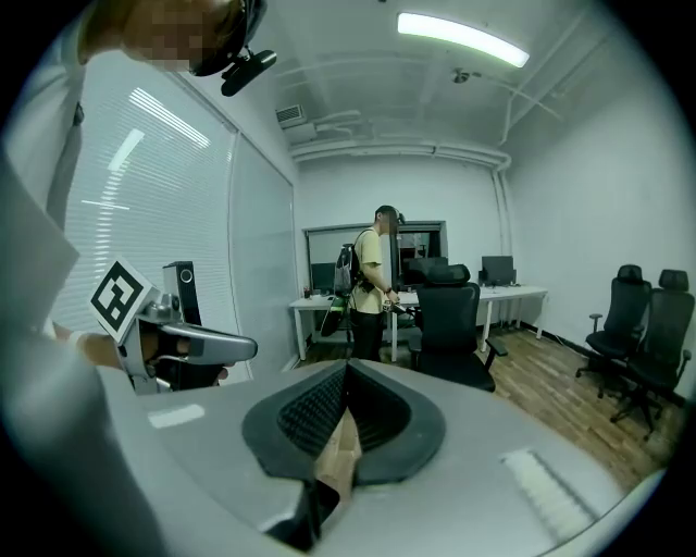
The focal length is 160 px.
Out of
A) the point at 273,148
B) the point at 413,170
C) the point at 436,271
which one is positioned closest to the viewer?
the point at 436,271

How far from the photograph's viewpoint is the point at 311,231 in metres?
2.594

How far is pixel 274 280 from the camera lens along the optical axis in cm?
167.5

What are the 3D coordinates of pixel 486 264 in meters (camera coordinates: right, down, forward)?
(2.092, -0.218, 2.030)

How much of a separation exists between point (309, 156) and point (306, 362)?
290.6 centimetres

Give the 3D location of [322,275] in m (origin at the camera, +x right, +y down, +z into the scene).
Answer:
(-0.342, -0.051, 2.295)

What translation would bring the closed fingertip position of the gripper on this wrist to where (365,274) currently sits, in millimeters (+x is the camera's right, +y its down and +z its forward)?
(152, -89, 1131)

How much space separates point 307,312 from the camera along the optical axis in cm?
246.9

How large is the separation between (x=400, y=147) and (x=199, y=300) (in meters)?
2.877

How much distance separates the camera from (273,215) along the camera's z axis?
1.666 m

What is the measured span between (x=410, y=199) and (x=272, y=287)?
2.295 meters

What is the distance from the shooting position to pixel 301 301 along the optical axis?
208.0 cm

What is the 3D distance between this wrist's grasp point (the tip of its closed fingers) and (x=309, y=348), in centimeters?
249.8

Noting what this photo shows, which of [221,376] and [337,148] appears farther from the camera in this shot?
[337,148]

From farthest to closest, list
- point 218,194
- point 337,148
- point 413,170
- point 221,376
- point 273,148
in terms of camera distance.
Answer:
1. point 413,170
2. point 337,148
3. point 273,148
4. point 218,194
5. point 221,376

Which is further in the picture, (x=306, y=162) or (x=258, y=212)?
(x=306, y=162)

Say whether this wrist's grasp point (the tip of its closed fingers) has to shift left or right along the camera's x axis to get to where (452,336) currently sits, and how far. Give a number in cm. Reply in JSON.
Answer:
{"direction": "right", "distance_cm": 86.6}

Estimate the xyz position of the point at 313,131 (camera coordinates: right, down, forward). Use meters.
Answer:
(-0.462, -2.079, 1.825)

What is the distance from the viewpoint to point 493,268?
2018 millimetres

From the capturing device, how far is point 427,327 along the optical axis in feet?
4.075

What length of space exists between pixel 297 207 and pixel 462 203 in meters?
2.642

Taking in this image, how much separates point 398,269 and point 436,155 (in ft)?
6.295

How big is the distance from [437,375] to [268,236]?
1888 millimetres

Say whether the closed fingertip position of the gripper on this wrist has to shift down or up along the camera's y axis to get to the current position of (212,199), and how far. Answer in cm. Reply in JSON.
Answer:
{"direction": "up", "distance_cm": 58.4}

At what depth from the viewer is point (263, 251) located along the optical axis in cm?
148.1

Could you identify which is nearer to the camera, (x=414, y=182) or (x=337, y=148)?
(x=337, y=148)

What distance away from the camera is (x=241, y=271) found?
1173 mm
